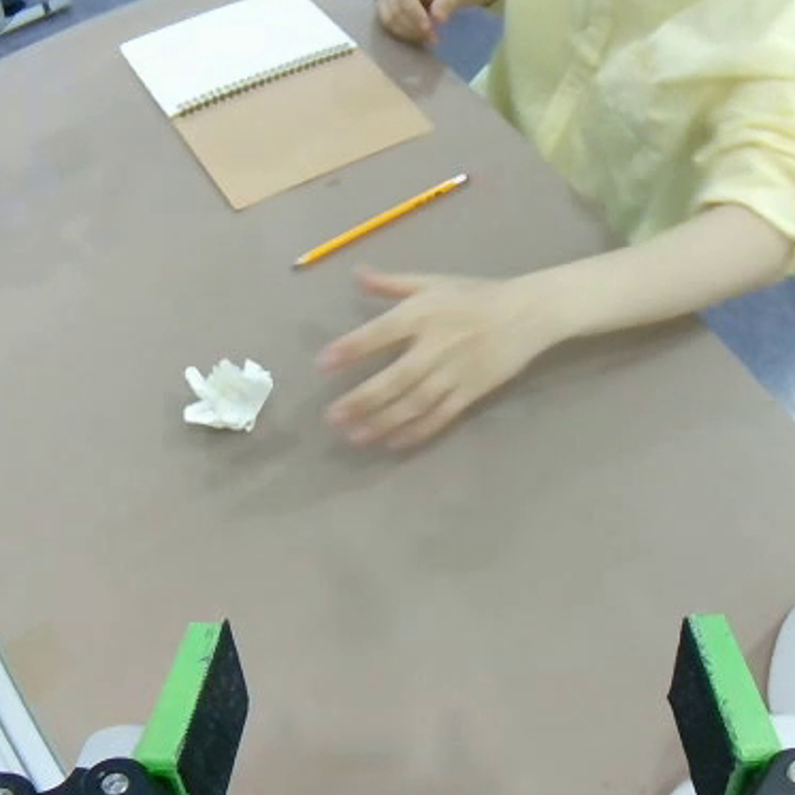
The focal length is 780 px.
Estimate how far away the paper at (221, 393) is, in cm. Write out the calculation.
True span ≈ 5.1 cm
Edges: (195, 392), (268, 397)
Apparent span = sqrt((268 - 195)^2 + (397 - 392)^2) = 73 px
Distance = focal length * true span / apparent span = 780 * 5.1 / 73 = 54.5 cm
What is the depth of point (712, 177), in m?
0.583
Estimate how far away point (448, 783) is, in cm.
44.5
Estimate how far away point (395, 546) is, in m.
0.509
